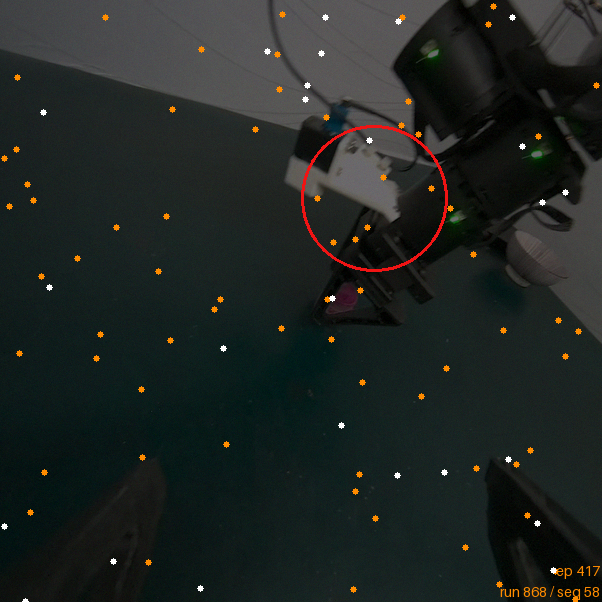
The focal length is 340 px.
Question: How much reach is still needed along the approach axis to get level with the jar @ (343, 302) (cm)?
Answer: 21.5 centimetres

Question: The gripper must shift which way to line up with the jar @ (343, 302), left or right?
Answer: right

